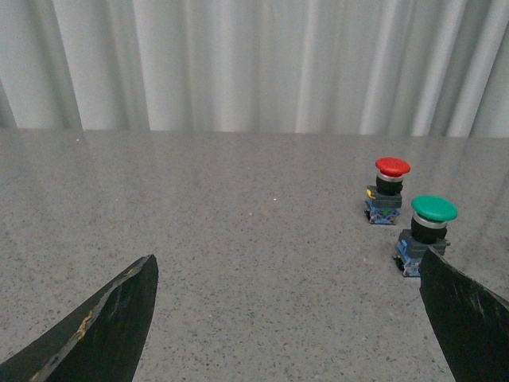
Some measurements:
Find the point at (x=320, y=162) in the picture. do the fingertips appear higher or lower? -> lower
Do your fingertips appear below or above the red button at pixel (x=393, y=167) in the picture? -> below
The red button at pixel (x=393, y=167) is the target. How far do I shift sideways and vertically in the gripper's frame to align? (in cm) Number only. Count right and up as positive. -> [14.7, -8.1]
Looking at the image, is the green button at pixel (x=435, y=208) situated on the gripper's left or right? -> right
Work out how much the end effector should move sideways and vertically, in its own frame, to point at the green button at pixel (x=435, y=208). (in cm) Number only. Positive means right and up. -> [15.1, -8.0]
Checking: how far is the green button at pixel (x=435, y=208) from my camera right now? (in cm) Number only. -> 27.8
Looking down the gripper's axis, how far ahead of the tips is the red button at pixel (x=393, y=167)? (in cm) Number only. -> 24.5
